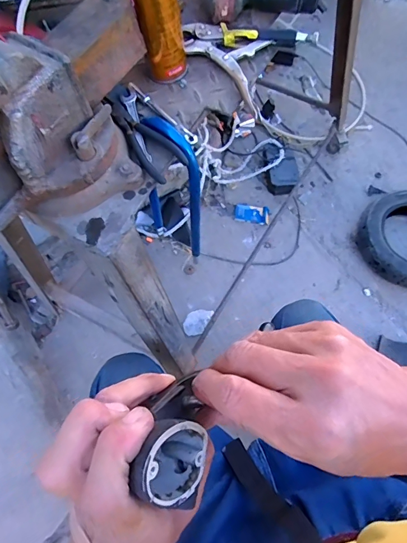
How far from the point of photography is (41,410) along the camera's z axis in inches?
38.24

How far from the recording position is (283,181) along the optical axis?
1.221m

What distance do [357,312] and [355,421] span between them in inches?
40.81

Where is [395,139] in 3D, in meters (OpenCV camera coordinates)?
(0.650, -0.447, 1.322)

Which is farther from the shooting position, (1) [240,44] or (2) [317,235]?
(2) [317,235]

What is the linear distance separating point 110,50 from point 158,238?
77.9 cm

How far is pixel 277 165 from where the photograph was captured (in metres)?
1.230

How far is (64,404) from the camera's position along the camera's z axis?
104.2cm

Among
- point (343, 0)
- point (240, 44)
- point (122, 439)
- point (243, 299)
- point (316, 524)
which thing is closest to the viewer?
point (122, 439)

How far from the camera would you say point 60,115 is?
42.2 centimetres

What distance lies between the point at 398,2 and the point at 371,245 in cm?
112.3

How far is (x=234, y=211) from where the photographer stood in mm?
1247

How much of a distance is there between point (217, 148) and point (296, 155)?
0.262m

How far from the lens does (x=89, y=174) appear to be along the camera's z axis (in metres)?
0.461

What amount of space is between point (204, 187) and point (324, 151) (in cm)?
41.7

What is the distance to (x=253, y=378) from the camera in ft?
0.722

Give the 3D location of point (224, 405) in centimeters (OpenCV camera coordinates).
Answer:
(1.1, 7.2, 21.0)

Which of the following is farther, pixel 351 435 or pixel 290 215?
pixel 290 215

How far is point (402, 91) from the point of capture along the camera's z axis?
140.5 cm

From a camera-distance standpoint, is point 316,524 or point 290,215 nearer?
point 316,524

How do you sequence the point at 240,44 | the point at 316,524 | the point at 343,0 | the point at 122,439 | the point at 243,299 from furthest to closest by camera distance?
the point at 243,299 > the point at 343,0 > the point at 240,44 > the point at 316,524 > the point at 122,439

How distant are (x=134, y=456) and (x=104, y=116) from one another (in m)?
0.405

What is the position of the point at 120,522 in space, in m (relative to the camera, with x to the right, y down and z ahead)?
(-0.040, 0.122, 0.190)
